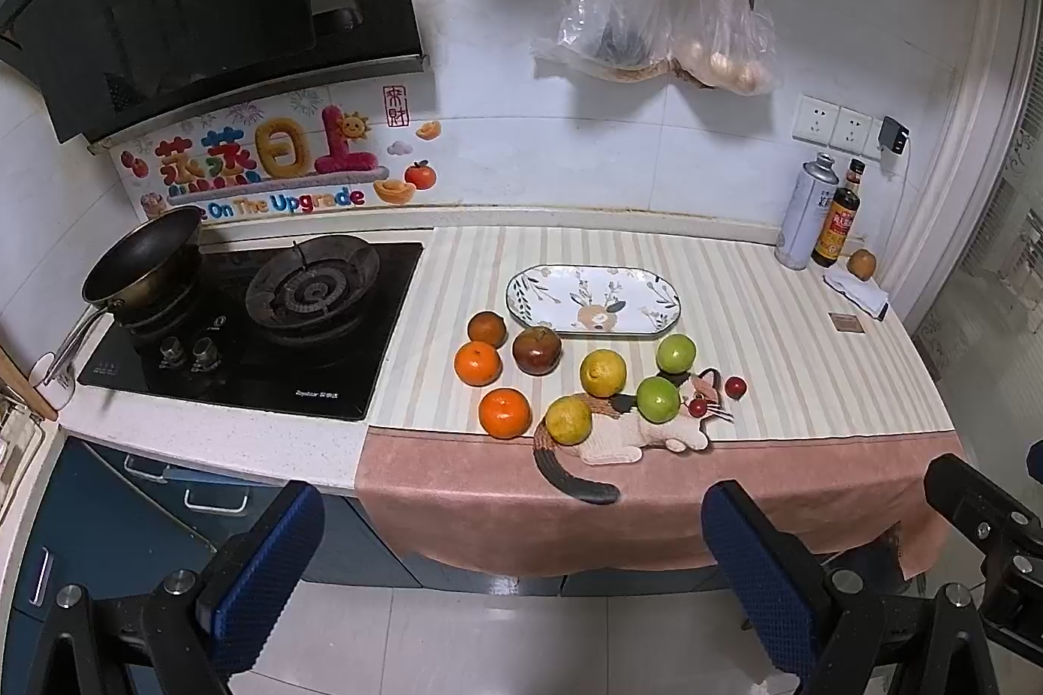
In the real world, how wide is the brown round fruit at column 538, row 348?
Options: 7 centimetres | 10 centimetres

7 centimetres

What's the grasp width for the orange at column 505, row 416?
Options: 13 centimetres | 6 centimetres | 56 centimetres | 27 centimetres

6 centimetres

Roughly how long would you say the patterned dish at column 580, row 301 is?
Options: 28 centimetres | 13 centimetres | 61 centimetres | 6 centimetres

28 centimetres

